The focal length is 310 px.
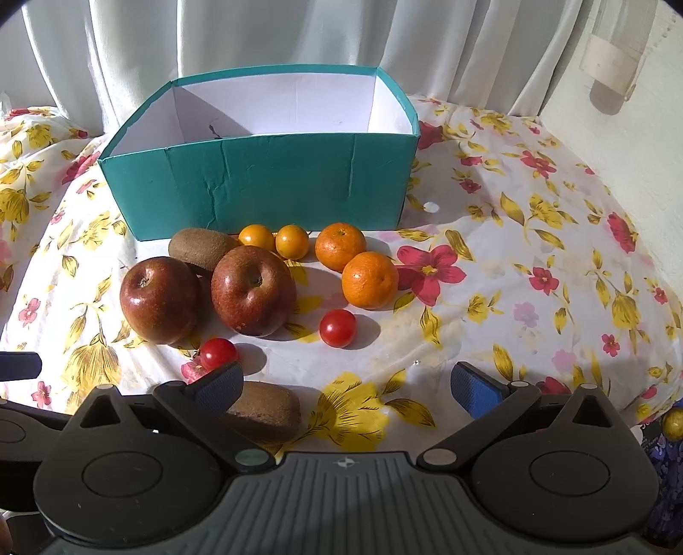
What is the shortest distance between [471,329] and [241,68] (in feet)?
1.349

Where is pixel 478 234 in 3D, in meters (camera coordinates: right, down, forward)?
(0.149, -0.060, 0.333)

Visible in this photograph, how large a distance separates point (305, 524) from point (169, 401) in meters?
0.057

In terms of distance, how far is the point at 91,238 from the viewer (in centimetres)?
29.3

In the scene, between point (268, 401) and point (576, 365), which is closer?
point (268, 401)

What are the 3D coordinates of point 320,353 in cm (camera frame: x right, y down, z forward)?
(-2.0, 5.1, 24.3)

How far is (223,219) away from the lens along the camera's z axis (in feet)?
0.925

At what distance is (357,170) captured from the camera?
256 mm

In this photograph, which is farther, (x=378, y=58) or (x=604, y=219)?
(x=378, y=58)

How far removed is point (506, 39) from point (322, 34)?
1.146 feet

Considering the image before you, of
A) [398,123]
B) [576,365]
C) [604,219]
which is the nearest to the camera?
[576,365]

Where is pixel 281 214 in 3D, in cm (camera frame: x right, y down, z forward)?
(-5.9, -6.8, 28.8)

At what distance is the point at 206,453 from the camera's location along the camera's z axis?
5.5 cm

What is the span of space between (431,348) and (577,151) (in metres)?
0.573

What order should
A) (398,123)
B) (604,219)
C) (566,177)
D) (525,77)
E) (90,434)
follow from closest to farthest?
1. (90,434)
2. (398,123)
3. (604,219)
4. (566,177)
5. (525,77)

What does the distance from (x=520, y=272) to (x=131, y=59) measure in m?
0.658

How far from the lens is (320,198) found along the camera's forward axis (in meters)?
0.277

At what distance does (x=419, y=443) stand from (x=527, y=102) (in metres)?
0.716

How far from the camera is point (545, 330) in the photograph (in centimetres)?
26.9

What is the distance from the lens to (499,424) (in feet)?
0.216

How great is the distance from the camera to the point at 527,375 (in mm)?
242

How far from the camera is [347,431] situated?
210 mm
